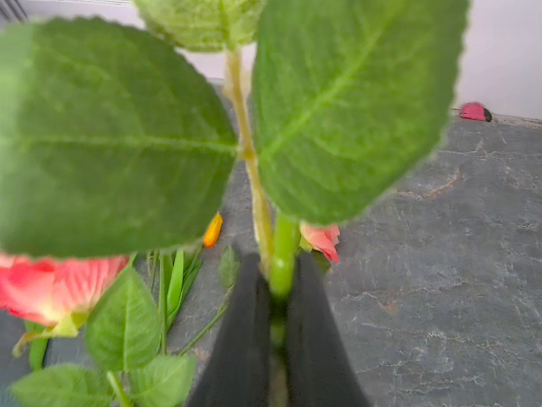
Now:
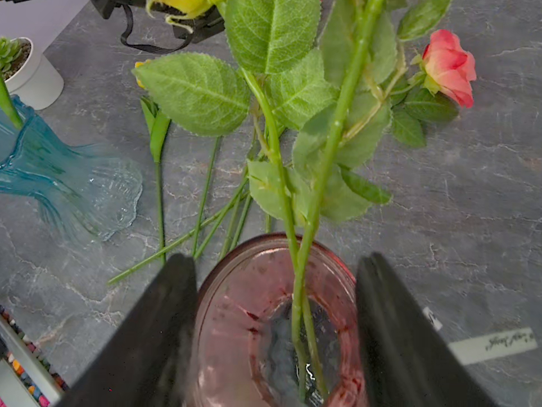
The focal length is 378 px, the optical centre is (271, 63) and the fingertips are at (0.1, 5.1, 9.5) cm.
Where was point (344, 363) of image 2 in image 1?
out of view
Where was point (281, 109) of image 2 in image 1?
[139, 399]
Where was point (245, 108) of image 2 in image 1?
[108, 399]
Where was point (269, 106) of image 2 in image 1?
[128, 397]
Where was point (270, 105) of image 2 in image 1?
[129, 396]
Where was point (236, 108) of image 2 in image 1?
[100, 402]
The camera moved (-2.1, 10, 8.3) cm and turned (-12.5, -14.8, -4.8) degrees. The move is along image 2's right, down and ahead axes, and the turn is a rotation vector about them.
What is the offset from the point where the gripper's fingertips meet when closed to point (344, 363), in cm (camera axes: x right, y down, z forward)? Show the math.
Same point in image 1: out of view, so can't triangulate
Depth ≈ 20.6 cm
Right of the camera ≈ 4.0 cm
Down from the camera ≈ 15.3 cm
From the fingertips = (right, down, depth) - fingertips = (4.0, 15.3, 20.6) - (0.1, 5.1, 9.5) = (3.9, 10.2, 11.1) cm
Between the fingers? no
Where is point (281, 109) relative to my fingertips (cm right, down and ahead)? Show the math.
Same point in image 1: (139, 399)
Lens distortion: small, but non-square pixels can throw off triangulation
Depth ≈ 17.3 cm
Right of the camera = (x - centre x) * depth / focal length = (281 - 271) * 17.3 / 378 = 0.5 cm
Down from the camera = (y - centre y) * depth / focal length = (109 - 63) * 17.3 / 378 = 2.1 cm
From the fingertips = (right, down, depth) - fingertips = (0.5, 2.1, 17.3) - (0.1, 5.1, 9.5) = (0.4, -3.0, 7.8) cm
Between the fingers? no
